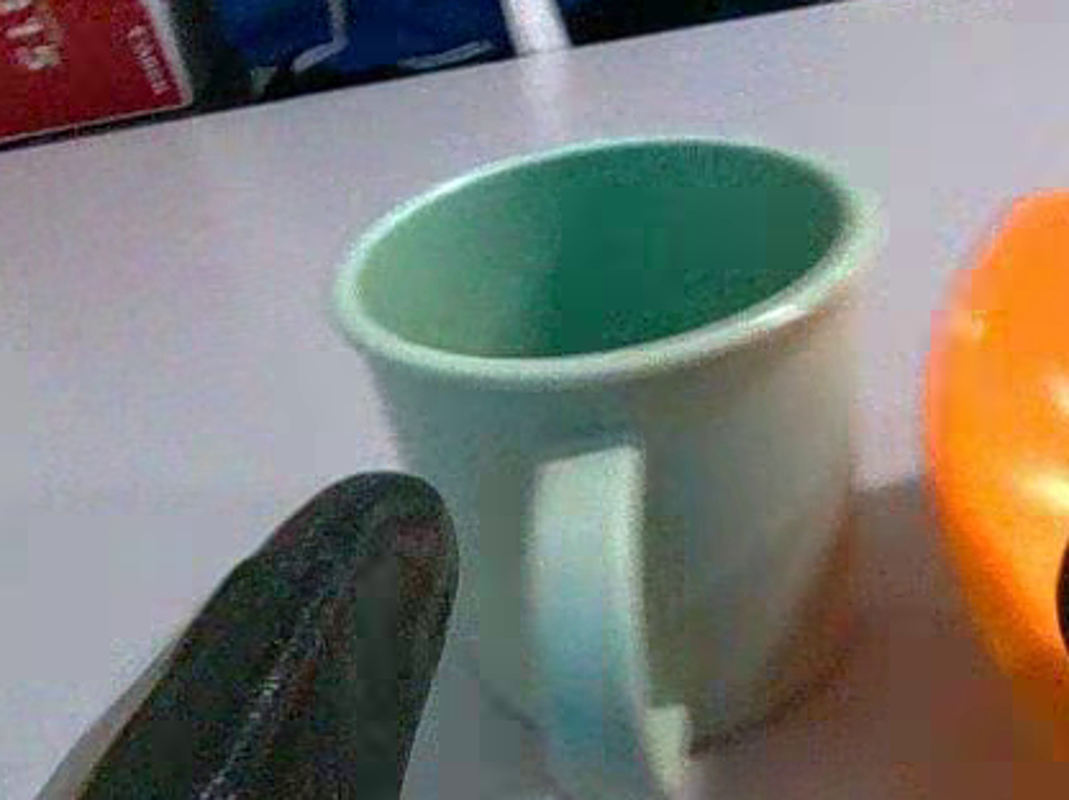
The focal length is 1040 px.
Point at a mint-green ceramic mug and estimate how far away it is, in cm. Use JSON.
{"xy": [608, 439], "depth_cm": 14.1}
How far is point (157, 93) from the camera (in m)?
0.58
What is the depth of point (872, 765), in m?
0.17
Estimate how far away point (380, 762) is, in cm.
8.1
